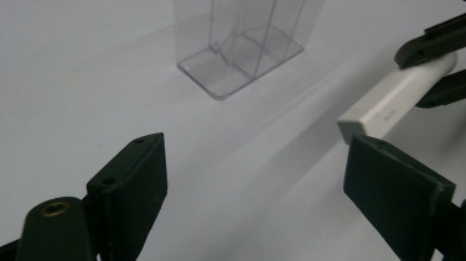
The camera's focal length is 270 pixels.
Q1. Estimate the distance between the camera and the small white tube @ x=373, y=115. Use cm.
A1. 14.4 cm.

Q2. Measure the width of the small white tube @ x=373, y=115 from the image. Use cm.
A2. 2.2 cm.

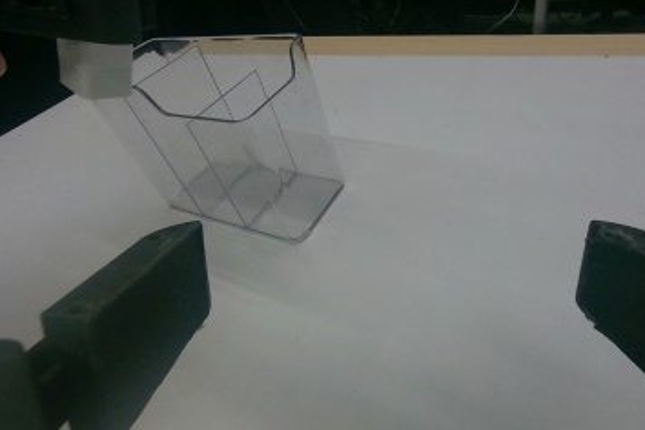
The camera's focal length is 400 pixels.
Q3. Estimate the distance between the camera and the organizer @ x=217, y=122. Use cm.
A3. 18.4 cm.

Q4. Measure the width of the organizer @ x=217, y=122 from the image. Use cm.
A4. 12.4 cm.

